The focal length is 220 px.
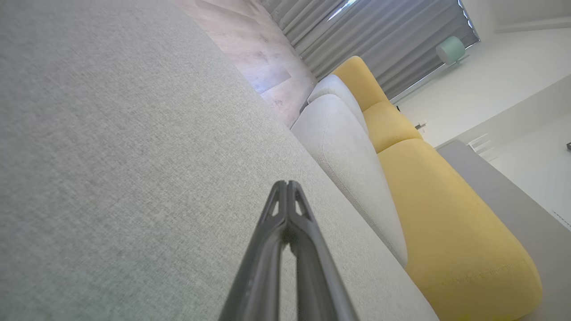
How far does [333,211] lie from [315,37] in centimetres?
346.1

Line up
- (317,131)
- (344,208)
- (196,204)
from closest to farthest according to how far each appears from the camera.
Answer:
(196,204) < (344,208) < (317,131)

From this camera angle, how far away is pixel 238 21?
177.3 centimetres

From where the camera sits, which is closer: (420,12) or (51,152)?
(51,152)

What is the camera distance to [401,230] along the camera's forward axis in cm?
83.5

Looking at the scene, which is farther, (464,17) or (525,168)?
(464,17)

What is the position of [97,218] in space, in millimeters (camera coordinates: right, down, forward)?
(-101, 26, 114)

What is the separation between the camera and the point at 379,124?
6.570 feet

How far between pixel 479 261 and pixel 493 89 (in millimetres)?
1883

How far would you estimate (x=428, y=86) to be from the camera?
2.738 meters

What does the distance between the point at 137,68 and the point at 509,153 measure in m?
2.232

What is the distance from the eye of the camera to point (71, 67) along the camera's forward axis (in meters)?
0.143

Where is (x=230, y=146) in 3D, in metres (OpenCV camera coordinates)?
(-0.057, -0.025, 0.228)

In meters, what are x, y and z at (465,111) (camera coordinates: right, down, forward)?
(1.554, -0.510, 1.829)

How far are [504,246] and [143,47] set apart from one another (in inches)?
40.42

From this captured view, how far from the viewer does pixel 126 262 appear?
115mm

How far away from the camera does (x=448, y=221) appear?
838 mm

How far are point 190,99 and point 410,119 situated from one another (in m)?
2.689

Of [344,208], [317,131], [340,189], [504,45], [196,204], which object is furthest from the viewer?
[504,45]

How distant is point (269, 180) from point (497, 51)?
3.341m

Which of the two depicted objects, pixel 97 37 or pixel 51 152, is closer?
pixel 51 152

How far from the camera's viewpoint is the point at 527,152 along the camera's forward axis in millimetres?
1444

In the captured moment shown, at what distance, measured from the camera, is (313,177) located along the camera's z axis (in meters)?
0.358
